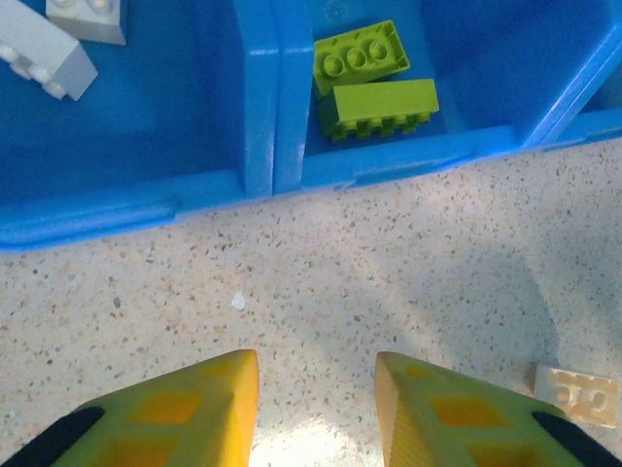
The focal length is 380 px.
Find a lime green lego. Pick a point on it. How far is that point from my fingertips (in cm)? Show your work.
Where the fingertips would meet: pixel (316, 372), depth: about 9.3 cm
Lime green lego: pixel (383, 107), depth: about 20.9 cm
Forward = object depth - fingertip depth = 20.9 - 9.3 = 11.6 cm
Right of the fingertips: about 3.9 cm
Down from the fingertips: about -10.4 cm
Total distance = sqrt(forward^2 + right^2 + down^2) = sqrt(11.6^2 + 3.9^2 + (-10.4)^2) = 16.1 cm
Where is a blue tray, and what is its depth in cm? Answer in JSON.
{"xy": [169, 135], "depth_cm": 20.8}
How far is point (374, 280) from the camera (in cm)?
23.9
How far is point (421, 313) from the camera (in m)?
0.25
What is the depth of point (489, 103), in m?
0.22
